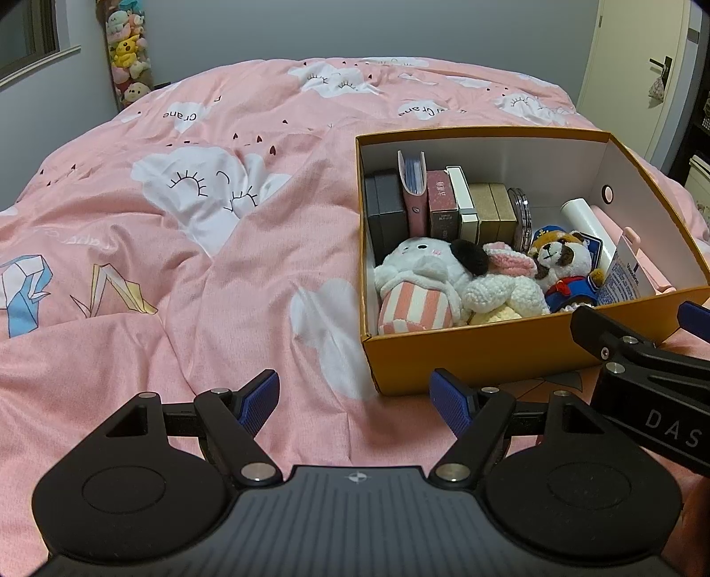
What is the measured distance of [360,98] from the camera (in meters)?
0.662

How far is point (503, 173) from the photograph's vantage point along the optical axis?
321 millimetres

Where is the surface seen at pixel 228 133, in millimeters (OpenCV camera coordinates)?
(-241, -306, 531)

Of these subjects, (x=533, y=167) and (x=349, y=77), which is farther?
(x=349, y=77)

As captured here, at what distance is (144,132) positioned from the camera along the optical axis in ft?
1.731

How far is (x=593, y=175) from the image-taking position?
1.015ft

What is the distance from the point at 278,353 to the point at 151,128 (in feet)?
2.027

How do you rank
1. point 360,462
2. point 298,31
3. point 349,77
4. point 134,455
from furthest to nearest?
point 298,31 > point 349,77 > point 360,462 > point 134,455

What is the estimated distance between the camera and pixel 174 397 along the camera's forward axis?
234 mm

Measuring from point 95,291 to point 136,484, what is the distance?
279mm

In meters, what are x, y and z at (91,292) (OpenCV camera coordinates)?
(-0.245, -0.004, 0.233)

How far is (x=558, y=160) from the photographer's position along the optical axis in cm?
29.8

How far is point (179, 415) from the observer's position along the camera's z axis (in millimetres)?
85

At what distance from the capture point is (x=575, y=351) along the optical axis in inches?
8.13

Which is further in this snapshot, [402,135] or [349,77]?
[349,77]

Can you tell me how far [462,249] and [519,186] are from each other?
0.160 metres

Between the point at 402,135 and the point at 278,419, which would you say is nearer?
the point at 278,419

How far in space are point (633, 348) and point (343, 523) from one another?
0.111 m

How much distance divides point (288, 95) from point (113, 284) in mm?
579

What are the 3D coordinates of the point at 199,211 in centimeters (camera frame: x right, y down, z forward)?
(-19.4, -10.5, 36.4)

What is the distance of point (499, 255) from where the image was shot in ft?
0.818

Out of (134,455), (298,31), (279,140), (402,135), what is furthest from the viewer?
(298,31)

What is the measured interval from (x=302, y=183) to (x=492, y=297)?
250mm
